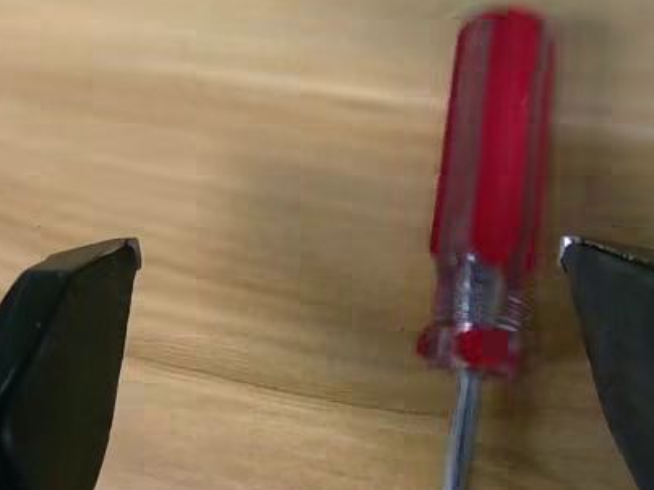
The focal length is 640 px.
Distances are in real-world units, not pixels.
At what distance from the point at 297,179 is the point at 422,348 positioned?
49mm

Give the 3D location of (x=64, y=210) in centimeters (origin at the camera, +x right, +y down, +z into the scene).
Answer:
(-6.6, -0.9, 15.8)

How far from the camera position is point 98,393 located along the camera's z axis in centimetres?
8.4

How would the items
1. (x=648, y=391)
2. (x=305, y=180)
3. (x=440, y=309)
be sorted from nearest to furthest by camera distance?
1. (x=648, y=391)
2. (x=440, y=309)
3. (x=305, y=180)

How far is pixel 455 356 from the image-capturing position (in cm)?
12.9

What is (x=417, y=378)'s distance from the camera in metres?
0.14

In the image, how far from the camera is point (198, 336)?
0.15 m

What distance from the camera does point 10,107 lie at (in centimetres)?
16.6

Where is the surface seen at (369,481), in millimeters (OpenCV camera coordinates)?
(8, 49, 136)

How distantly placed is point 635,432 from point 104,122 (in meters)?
0.14

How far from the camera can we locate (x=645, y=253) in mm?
90

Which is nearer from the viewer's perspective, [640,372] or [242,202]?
[640,372]

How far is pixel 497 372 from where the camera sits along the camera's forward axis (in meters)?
0.13

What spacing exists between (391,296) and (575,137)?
0.192ft

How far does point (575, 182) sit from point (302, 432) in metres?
0.08

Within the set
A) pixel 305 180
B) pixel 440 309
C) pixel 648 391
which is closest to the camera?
pixel 648 391

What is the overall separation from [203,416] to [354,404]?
33 mm

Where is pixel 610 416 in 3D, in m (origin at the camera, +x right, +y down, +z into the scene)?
(0.039, 0.024, 0.092)

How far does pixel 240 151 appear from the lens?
0.518ft

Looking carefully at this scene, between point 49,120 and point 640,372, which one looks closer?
point 640,372

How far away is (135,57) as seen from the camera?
0.17 metres

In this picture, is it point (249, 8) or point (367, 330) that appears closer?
point (367, 330)

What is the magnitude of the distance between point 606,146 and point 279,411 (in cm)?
9.7
